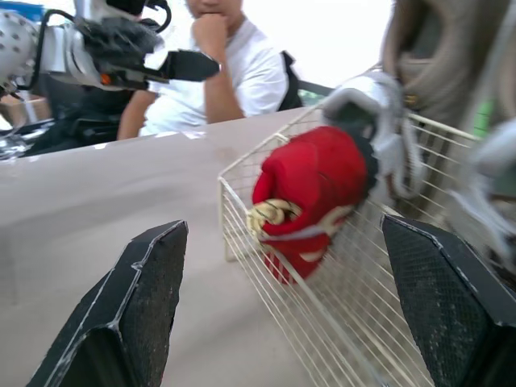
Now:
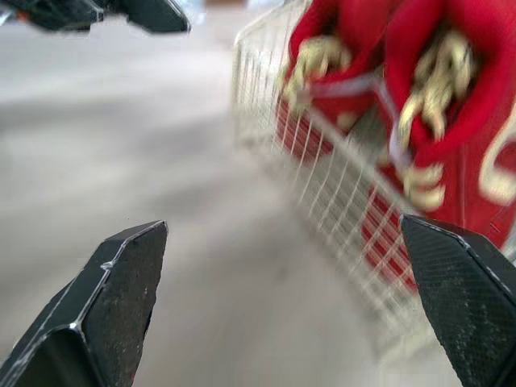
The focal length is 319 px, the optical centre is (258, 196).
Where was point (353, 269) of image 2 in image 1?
out of view
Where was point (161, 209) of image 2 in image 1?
hidden
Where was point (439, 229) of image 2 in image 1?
on the gripper
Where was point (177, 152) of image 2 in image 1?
hidden
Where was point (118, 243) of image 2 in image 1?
on the gripper
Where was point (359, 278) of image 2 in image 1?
out of view
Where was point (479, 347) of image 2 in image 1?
on the gripper
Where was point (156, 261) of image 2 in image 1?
on the gripper
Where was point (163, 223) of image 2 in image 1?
on the gripper
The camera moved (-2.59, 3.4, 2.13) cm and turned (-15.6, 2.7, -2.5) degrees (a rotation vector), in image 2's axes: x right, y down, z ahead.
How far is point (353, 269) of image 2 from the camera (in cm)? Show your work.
Same point in image 1: out of view, so can't triangulate
Depth by eye: about 23.4 cm
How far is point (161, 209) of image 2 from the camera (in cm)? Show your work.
Same point in image 1: hidden, so can't triangulate
Depth by eye: about 25.2 cm
